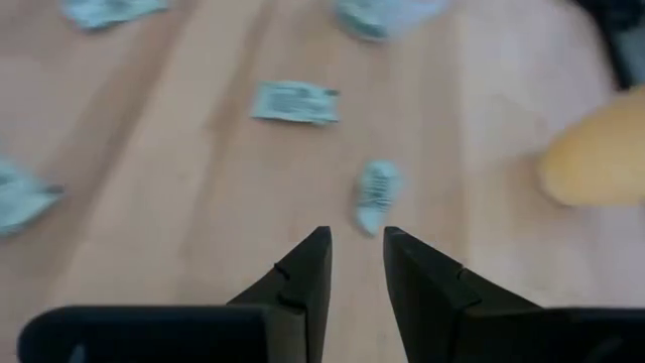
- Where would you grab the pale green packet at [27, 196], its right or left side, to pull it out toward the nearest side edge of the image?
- Left.
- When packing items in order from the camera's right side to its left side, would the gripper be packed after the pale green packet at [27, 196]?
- No.
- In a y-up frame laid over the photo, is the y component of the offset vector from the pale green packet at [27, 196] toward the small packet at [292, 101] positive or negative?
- Positive.
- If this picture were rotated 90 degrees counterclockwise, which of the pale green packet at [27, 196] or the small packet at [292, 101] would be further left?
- The small packet.
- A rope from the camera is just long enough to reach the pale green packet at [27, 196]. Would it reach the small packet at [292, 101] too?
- No.
